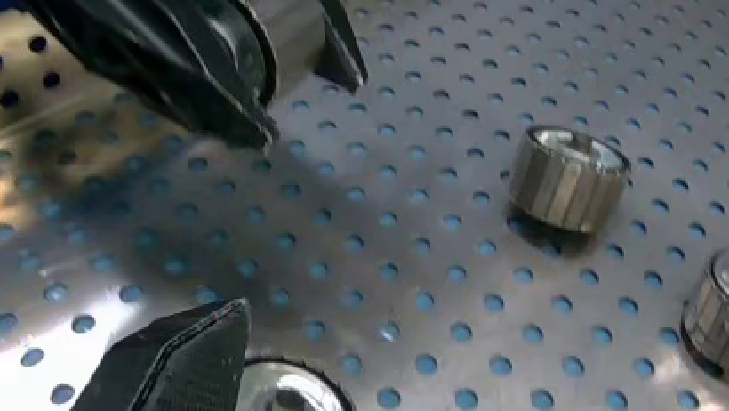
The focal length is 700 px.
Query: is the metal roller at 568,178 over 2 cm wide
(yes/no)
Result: yes
